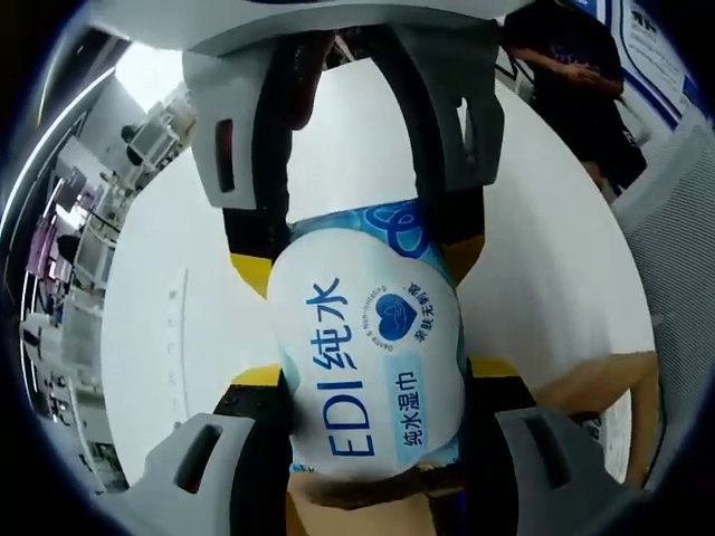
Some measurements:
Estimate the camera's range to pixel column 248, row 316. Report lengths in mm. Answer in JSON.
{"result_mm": 222}
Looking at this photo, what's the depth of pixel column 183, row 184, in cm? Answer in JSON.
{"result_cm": 39.3}
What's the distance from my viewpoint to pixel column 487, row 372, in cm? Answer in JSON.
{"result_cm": 8.3}
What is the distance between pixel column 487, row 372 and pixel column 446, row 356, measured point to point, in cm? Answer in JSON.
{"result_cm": 2.7}
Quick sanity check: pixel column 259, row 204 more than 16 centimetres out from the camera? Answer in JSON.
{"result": false}
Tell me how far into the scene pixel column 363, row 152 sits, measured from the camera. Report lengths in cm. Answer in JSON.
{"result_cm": 26.8}
